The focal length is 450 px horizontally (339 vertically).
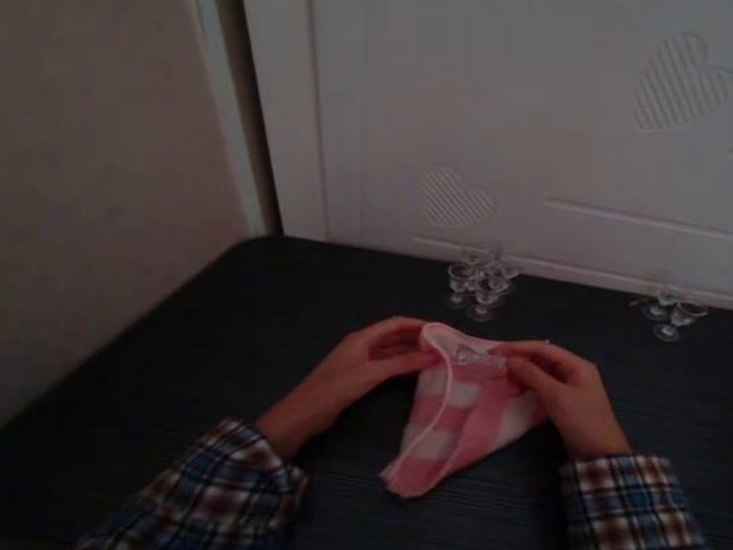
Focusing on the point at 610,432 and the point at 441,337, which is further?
the point at 441,337

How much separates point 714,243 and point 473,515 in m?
0.385

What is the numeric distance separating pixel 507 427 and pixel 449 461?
0.058 meters

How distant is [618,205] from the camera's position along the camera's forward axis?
1.307ft

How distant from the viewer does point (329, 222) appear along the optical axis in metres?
0.557

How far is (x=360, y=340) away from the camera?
35.8cm

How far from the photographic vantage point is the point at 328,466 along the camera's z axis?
13.91 inches

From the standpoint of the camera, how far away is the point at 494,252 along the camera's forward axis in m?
0.486

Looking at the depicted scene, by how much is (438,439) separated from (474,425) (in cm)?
3.3

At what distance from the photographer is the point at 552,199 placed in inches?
16.85

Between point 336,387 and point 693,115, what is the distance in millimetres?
401

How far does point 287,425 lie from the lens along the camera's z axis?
0.322 metres

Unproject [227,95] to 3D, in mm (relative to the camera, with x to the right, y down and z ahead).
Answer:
(-124, -219, 443)

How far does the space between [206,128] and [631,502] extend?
51.0 cm

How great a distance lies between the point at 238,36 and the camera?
399 mm

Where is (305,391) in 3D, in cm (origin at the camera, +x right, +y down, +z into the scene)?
(-3.8, 10.4, 33.1)

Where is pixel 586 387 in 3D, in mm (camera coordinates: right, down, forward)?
(157, 110, 304)

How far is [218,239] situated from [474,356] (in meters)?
0.337

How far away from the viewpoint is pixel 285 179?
52.0 centimetres
